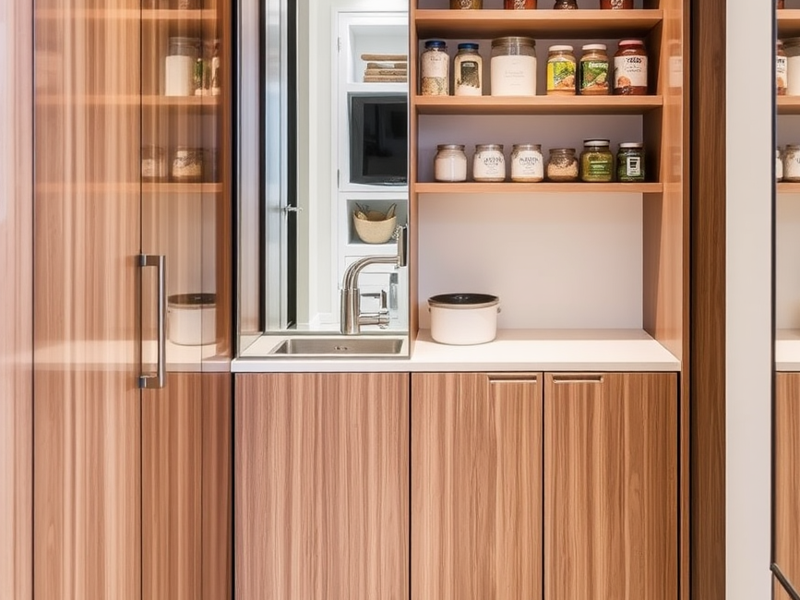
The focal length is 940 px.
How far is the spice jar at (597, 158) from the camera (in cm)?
276.8
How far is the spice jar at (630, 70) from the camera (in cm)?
270.1
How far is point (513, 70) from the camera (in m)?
2.707
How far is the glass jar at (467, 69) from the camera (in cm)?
273.4
